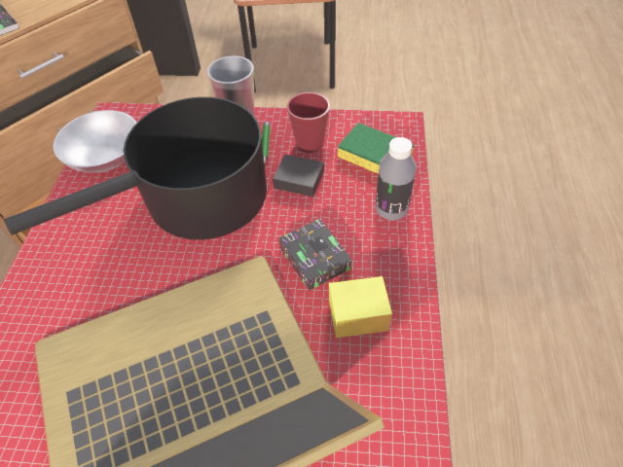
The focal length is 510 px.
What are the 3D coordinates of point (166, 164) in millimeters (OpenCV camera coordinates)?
(-245, -116, 860)

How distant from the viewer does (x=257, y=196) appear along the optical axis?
77.5cm

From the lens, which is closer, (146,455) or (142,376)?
(146,455)

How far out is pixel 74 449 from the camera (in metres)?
0.577

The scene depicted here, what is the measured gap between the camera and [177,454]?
0.559m

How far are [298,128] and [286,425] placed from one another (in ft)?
1.611

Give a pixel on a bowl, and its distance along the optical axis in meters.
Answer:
[93,141], 0.905 meters

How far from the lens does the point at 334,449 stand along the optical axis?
0.413 metres

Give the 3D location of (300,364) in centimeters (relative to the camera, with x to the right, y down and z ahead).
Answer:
(-1.4, 16.3, 63.2)

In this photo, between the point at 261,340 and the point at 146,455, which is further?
the point at 261,340

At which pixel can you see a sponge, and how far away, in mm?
(365,147), 848 mm

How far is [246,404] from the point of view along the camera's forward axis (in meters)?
0.602

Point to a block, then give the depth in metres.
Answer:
(359, 306), 0.641 metres

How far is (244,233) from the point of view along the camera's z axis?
77.7 cm

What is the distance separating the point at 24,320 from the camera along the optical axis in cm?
69.5

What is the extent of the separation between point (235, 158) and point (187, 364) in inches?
14.92

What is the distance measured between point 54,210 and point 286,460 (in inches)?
17.22

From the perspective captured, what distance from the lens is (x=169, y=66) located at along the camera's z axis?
8.156 ft

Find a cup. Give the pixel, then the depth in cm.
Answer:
(309, 128), 82.9 cm

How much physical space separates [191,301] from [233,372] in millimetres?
123

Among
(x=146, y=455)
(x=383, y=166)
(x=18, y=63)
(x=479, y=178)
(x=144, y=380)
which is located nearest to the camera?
(x=146, y=455)
